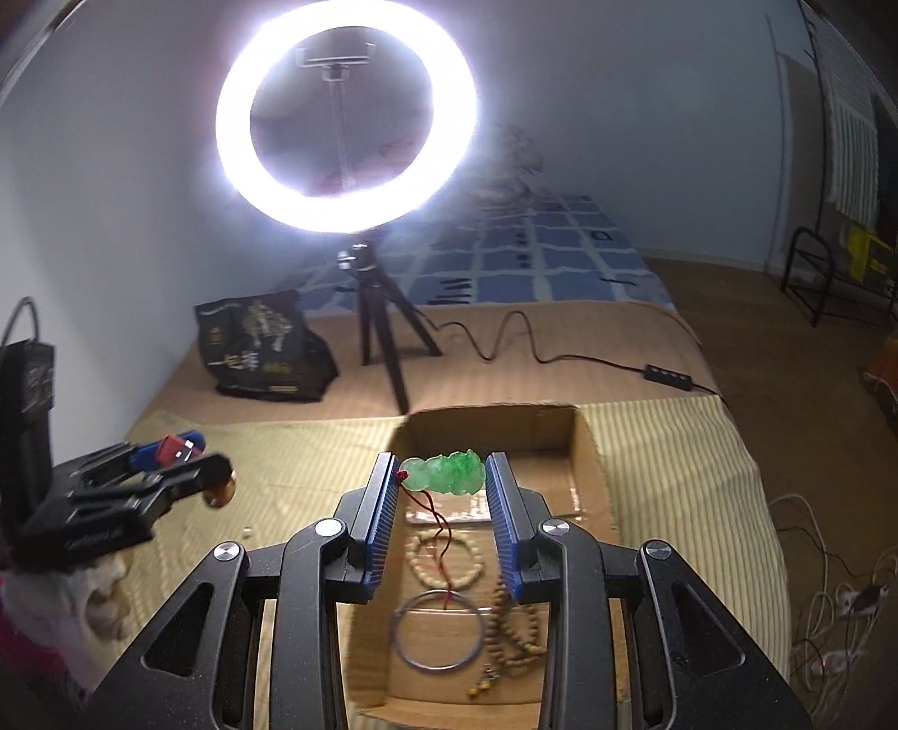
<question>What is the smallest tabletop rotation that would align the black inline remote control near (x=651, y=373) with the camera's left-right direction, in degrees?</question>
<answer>32</answer>
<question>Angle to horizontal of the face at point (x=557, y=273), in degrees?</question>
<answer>1</answer>
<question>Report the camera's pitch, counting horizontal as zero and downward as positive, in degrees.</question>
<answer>37</answer>
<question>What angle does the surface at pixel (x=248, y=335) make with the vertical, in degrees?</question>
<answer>13</answer>
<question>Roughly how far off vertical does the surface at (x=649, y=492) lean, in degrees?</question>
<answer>90</answer>
